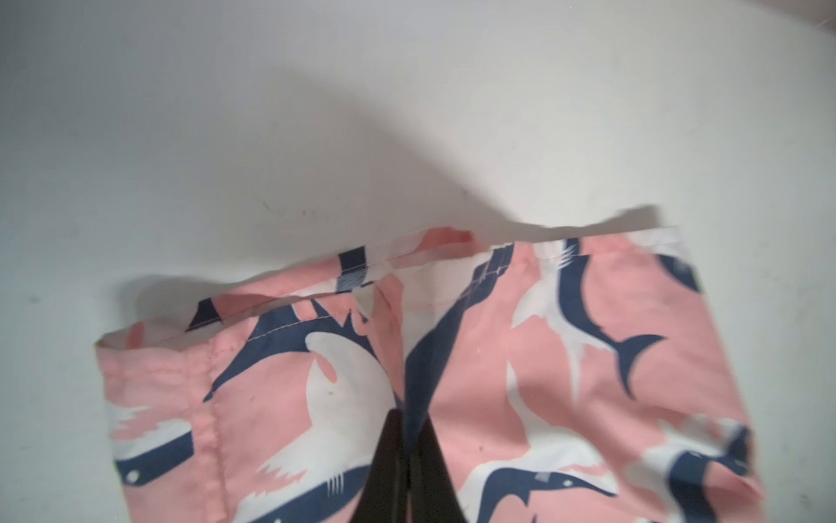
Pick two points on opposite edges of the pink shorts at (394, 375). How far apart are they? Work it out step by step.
Physical size ≈ 38.1 cm
Edge pixels: (104, 375), (731, 375)
Size in the image = 731 − 104 = 627 px
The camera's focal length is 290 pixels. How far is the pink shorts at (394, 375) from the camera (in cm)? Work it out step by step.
Distance = focal length × physical size / size in the image = 290 × 38.1 / 627 = 17.6 cm
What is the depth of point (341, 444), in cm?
15.3
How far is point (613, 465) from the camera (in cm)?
18.5
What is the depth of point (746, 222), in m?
0.257
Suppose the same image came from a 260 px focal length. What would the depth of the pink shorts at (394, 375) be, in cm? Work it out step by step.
Distance = focal length × physical size / size in the image = 260 × 38.1 / 627 = 15.8 cm
